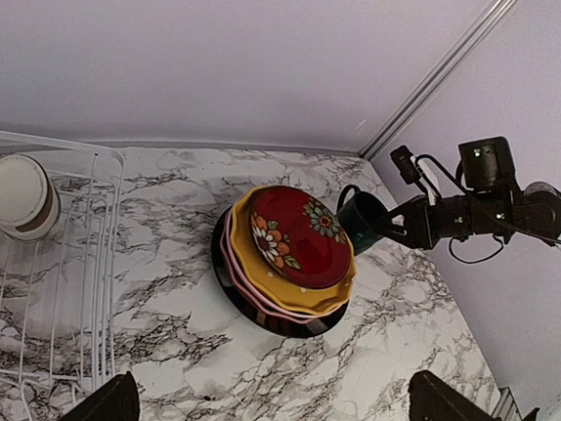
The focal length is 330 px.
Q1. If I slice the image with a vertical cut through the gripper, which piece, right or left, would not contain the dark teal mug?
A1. Left

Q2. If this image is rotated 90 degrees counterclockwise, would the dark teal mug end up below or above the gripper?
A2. Above

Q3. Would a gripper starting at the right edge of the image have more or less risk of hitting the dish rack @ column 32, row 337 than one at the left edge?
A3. Less

